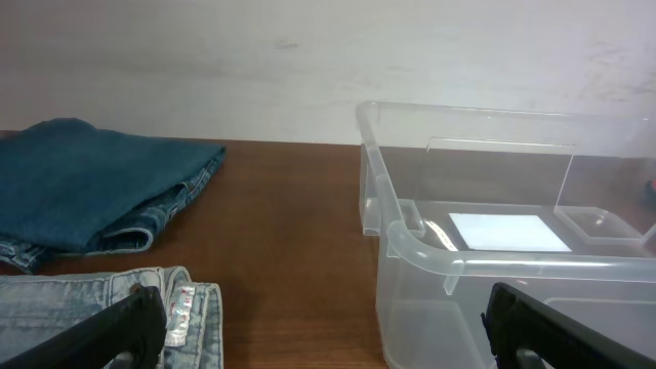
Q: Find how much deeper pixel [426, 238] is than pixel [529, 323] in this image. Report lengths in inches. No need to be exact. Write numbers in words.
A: Thirteen inches
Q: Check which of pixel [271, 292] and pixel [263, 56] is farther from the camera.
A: Pixel [263, 56]
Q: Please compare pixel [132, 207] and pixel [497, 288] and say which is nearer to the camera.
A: Pixel [497, 288]
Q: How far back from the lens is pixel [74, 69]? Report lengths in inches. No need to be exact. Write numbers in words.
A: Twenty-one inches
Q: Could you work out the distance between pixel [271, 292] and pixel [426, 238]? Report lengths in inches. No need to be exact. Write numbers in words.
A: Eight inches
